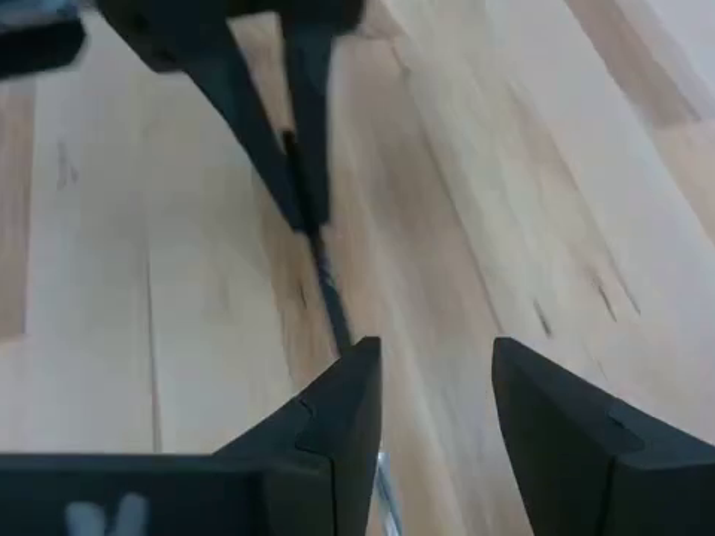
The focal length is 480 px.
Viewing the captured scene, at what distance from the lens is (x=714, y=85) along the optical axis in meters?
0.222

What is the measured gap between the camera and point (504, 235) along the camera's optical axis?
19.1 centimetres

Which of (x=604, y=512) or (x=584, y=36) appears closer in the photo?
(x=604, y=512)

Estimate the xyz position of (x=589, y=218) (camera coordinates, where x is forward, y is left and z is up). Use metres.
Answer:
(0.193, -0.096, 0.021)

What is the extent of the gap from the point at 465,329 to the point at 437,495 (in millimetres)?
57

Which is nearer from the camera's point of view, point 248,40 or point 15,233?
point 15,233

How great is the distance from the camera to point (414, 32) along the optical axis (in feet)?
0.792

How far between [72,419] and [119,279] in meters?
0.051

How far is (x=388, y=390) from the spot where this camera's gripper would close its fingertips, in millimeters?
64

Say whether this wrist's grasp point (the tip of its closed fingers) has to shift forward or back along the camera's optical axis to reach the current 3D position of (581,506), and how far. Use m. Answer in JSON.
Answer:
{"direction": "back", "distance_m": 0.043}

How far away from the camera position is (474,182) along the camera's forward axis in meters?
0.202

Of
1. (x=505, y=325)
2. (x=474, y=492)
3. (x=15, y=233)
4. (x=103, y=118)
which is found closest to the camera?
(x=474, y=492)

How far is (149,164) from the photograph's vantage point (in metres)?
0.210

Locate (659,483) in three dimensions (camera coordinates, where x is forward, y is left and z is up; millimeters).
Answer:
(48, -32, -23)

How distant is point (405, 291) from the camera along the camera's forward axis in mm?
183

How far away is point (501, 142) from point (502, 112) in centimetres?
1.8

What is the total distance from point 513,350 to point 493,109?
156 millimetres

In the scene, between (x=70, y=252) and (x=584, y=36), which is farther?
(x=584, y=36)

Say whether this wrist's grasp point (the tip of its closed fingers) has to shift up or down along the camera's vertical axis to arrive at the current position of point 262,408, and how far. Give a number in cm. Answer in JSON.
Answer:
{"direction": "down", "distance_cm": 2.9}

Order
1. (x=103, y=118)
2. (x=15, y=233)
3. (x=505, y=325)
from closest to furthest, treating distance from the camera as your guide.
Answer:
(x=505, y=325)
(x=15, y=233)
(x=103, y=118)

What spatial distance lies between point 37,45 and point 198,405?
0.429 ft

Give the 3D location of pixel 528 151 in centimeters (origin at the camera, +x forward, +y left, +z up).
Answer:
(20.9, -7.5, 5.1)

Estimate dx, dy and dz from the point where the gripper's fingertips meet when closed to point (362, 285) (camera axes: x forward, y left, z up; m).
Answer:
(0.076, 0.016, 0.012)

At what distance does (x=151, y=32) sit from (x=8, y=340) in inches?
4.70

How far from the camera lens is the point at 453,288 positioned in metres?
0.183

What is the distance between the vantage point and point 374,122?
0.712 feet

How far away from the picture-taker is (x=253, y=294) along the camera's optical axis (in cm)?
18.4
